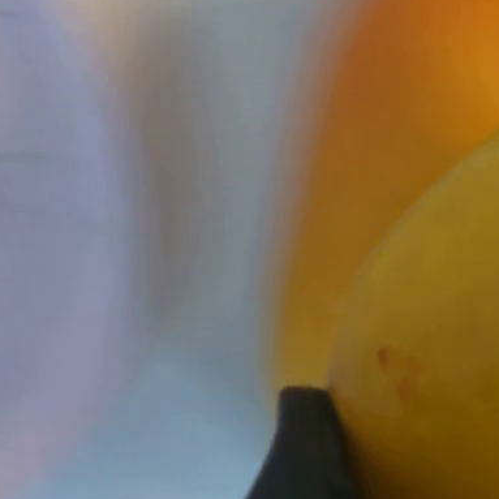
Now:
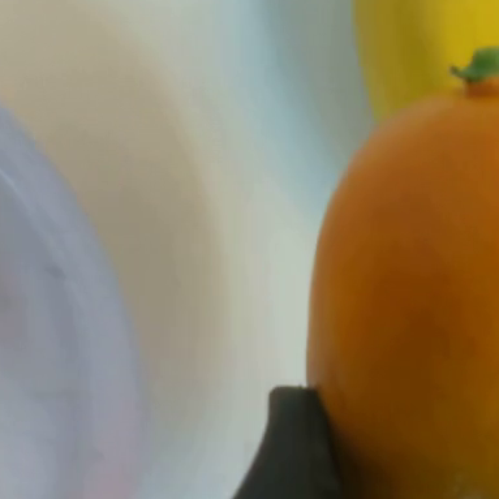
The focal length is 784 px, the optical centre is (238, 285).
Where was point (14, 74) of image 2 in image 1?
out of view
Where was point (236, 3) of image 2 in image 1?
out of view
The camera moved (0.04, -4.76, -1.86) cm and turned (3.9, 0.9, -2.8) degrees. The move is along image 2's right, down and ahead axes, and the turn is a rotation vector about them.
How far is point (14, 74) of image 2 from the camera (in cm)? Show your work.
Match in image 1: out of view, so can't triangulate
Estimated depth ≈ 18.1 cm
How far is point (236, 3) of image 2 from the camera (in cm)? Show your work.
Match in image 1: out of view, so can't triangulate
Estimated depth ≈ 18.0 cm
